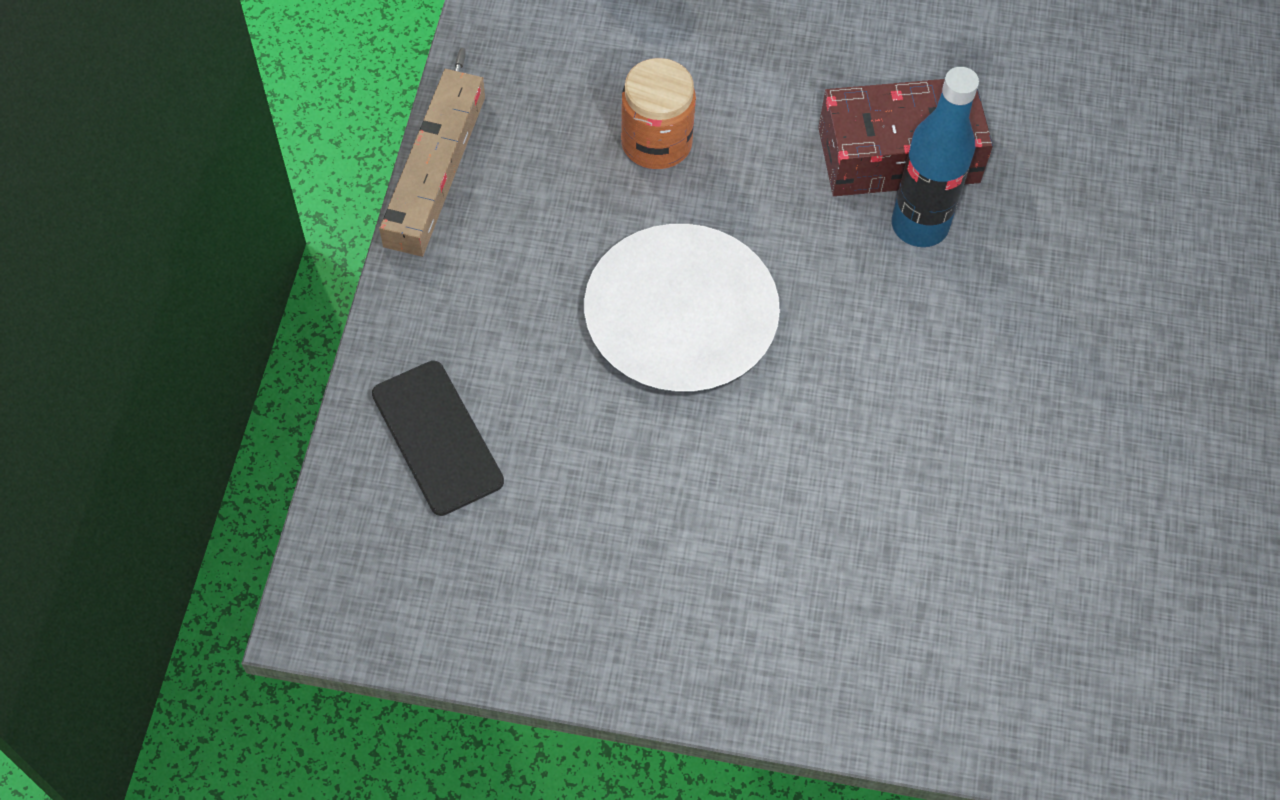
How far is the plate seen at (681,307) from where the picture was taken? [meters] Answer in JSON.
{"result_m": 1.72}
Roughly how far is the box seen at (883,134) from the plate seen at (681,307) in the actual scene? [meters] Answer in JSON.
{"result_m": 0.27}
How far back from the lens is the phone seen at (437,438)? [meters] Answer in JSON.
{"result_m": 1.64}
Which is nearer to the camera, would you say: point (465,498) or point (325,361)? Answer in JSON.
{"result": "point (465,498)"}
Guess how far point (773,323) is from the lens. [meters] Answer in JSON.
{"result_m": 1.70}
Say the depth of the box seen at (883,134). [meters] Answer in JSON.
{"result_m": 1.74}
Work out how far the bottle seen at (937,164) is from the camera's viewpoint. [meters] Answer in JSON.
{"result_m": 1.64}
